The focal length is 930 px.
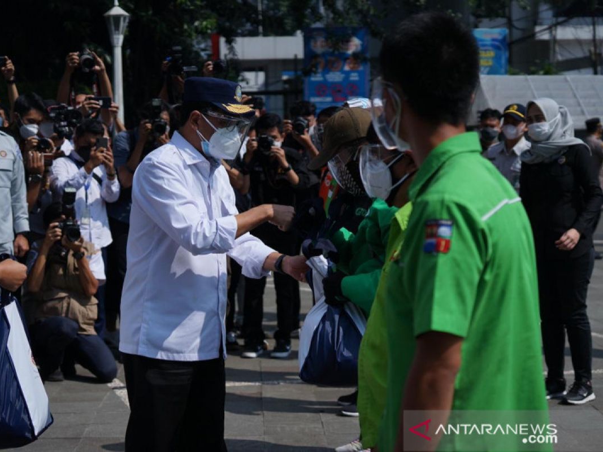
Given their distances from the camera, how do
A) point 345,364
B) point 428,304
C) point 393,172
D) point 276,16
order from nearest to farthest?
1. point 428,304
2. point 393,172
3. point 345,364
4. point 276,16

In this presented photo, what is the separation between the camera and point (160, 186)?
3.66 metres

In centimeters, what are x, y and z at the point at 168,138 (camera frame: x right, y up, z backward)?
(-114, 75, -794)

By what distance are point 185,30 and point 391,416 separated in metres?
13.2

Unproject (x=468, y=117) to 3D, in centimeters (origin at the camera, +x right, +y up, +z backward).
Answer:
(42, 27, -233)

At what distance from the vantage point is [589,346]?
250 inches

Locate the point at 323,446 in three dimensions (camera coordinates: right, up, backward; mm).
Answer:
(130, -1298, -5500)

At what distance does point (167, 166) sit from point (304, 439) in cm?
253

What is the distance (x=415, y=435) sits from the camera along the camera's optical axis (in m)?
2.18

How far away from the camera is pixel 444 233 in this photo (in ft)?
6.77

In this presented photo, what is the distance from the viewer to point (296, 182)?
7980 millimetres

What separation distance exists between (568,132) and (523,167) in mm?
411

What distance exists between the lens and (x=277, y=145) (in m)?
7.87

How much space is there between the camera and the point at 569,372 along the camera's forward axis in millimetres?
7346

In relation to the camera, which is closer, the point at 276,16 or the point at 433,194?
the point at 433,194

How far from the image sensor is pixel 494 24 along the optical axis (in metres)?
37.6

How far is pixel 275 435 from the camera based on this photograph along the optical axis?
5.73m

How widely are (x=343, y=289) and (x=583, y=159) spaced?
3145mm

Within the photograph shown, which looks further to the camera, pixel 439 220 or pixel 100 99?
pixel 100 99

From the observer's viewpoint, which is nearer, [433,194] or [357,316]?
[433,194]

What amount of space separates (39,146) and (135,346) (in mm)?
4192

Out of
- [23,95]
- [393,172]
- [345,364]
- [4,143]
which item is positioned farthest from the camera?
[23,95]

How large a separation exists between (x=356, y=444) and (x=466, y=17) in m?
16.3
